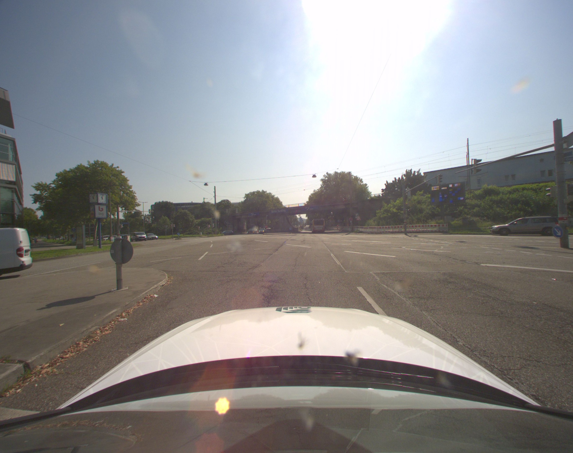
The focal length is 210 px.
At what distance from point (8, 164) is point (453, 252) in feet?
185

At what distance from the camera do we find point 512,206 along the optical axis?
26778 millimetres

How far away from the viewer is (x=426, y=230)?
27.9 meters

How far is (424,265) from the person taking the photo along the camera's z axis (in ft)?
24.5

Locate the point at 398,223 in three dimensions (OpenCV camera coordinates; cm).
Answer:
(1659, -33, 3287)

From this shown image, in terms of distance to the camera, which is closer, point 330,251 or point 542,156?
point 330,251

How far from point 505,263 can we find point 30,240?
683 inches

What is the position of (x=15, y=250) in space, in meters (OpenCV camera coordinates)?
(-10.12, 0.90, 7.90)

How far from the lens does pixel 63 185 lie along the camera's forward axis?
122ft

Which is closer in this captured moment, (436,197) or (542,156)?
(436,197)

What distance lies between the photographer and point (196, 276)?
6744 mm

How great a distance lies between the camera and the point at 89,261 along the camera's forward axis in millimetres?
12074

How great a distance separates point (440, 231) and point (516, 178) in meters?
40.9

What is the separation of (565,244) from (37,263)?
25.0 m

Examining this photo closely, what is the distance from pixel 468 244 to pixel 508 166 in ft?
182

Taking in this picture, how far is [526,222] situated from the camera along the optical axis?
18802 millimetres

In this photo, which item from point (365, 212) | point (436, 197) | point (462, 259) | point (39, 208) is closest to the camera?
point (462, 259)

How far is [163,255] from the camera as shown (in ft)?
40.9

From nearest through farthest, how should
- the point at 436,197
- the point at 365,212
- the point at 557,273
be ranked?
the point at 557,273, the point at 436,197, the point at 365,212

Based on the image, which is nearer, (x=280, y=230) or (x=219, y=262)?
(x=219, y=262)

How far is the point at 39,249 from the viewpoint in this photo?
8.86 metres

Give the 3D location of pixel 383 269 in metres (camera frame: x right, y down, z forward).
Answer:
(3.07, 1.45, 7.06)

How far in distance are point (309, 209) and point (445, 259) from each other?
147 ft
